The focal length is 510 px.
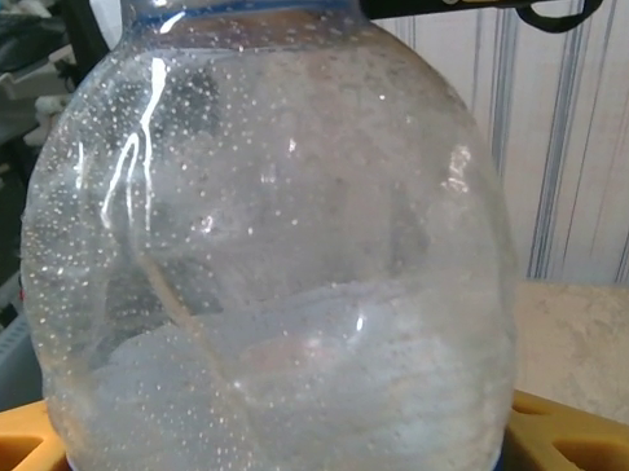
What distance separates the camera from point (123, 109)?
59mm

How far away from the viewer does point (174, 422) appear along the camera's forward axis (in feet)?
0.185

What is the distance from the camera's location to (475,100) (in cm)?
64.4

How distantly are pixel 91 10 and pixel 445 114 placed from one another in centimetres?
35.9

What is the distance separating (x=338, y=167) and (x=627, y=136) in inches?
27.31

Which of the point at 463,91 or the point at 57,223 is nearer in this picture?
the point at 57,223

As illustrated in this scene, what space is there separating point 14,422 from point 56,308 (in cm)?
2.6

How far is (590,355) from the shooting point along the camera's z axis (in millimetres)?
599

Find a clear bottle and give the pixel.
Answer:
(271, 303)

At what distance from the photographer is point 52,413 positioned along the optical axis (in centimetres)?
6.4

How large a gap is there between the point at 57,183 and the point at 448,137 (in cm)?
4.9

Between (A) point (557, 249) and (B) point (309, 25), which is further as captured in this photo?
(A) point (557, 249)

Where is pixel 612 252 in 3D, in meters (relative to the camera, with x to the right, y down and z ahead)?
(0.417, 0.024, 0.727)

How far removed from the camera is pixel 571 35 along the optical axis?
0.575 m

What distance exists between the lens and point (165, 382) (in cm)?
5.7

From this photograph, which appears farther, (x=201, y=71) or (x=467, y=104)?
(x=467, y=104)

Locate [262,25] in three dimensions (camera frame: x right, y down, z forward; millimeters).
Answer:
(-6, -24, 58)

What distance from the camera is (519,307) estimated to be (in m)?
0.672
